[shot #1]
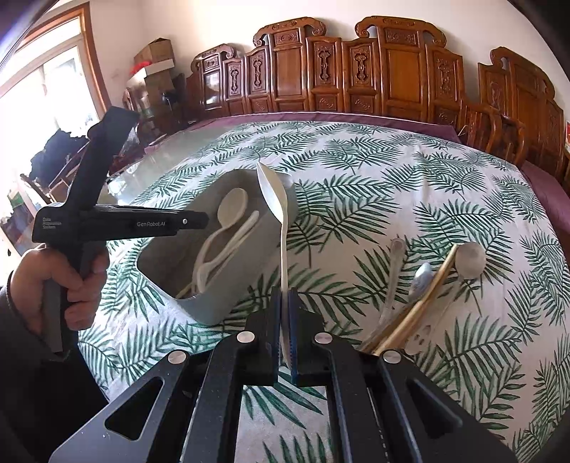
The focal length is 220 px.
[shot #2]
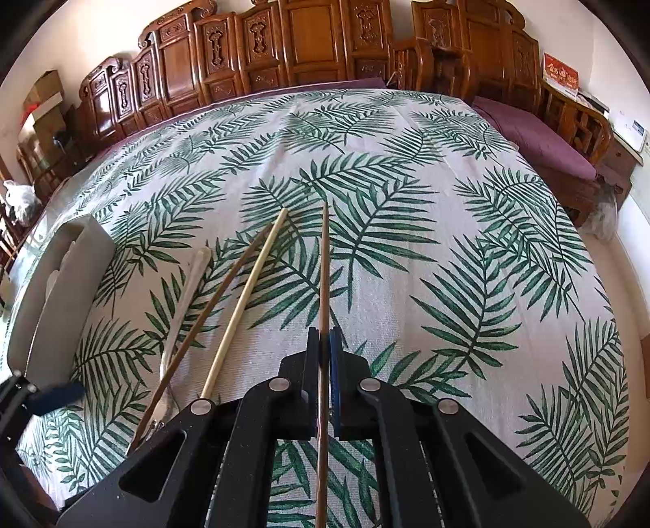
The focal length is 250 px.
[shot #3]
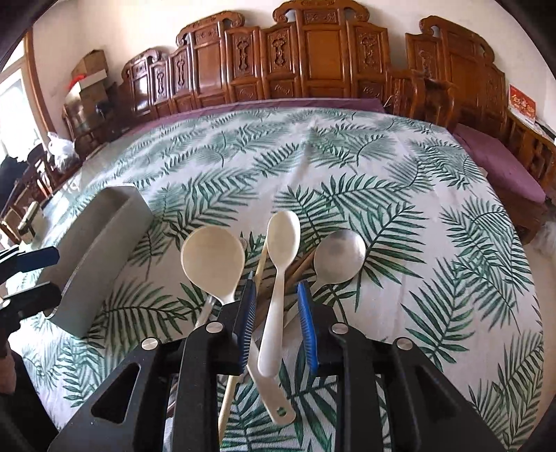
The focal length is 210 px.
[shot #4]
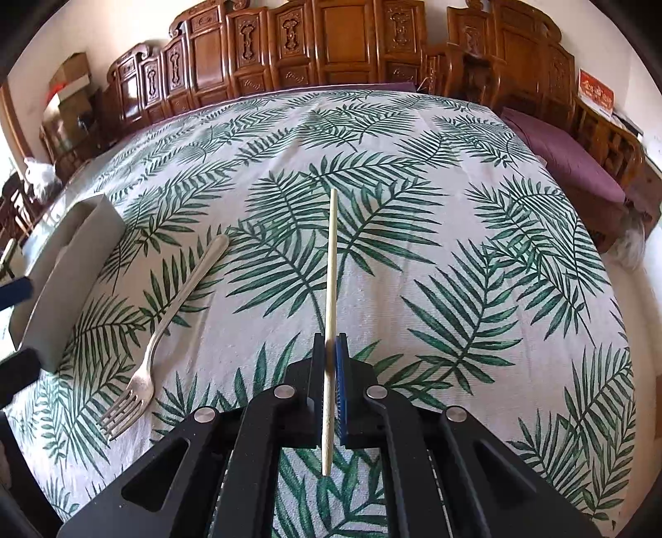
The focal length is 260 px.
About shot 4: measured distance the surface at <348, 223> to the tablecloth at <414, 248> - 53 mm
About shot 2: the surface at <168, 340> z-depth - 147 mm
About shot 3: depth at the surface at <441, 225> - 191 mm
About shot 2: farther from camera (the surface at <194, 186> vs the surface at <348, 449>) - the surface at <194, 186>
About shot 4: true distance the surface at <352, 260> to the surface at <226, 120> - 429 mm
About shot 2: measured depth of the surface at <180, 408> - 120 mm
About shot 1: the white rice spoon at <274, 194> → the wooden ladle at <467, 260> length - 225 mm
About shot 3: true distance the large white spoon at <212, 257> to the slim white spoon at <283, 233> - 67 mm
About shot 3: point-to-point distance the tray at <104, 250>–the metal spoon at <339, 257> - 242 mm
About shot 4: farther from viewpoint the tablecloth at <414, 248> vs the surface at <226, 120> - the surface at <226, 120>
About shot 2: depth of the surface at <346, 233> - 185 mm
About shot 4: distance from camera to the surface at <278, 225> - 193 mm
